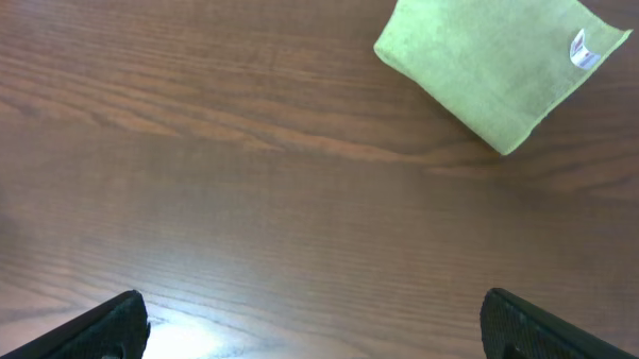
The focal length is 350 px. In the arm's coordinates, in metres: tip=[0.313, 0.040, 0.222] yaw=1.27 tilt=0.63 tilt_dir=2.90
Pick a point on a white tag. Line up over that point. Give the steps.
White tag: pixel (584, 58)
Where the gripper would land: (319, 276)
Error right in the image ≈ 0.262 m
Error up in the image ≈ 0.213 m
Image right, in the arm's axes = (cos(yaw), sin(yaw)) = (cos(1.27), sin(1.27)) = (0.296, 0.955)
Image up, in the arm's axes = (-sin(yaw), cos(yaw)) = (-0.955, 0.296)
Move = error right · image right + error up · image up = 0.262 · (0.296, 0.955) + 0.213 · (-0.955, 0.296) = (-0.126, 0.313) m
New position = tip + move = (0.313, 0.040) + (-0.126, 0.313) = (0.187, 0.353) m
Length of the move = √((-0.126)² + 0.313²) = 0.337 m
Lined up to begin with (within 0.02 m)? 0.337 ≥ 0.02, so no
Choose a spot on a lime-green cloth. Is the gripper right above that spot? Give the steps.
Lime-green cloth: pixel (480, 49)
Where the gripper would land: (319, 276)
Error right in the image ≈ 0.157 m
Error up in the image ≈ 0.219 m
Image right, in the arm's axes = (cos(yaw), sin(yaw)) = (cos(1.27), sin(1.27)) = (0.296, 0.955)
Image up, in the arm's axes = (-sin(yaw), cos(yaw)) = (-0.955, 0.296)
Move = error right · image right + error up · image up = 0.157 · (0.296, 0.955) + 0.219 · (-0.955, 0.296) = (-0.163, 0.215) m
New position = tip + move = (0.313, 0.040) + (-0.163, 0.215) = (0.150, 0.255) m
Length of the move = √((-0.163)² + 0.215²) = 0.270 m
Lined up (within 0.02 m)? 0.270 ≥ 0.02, so no
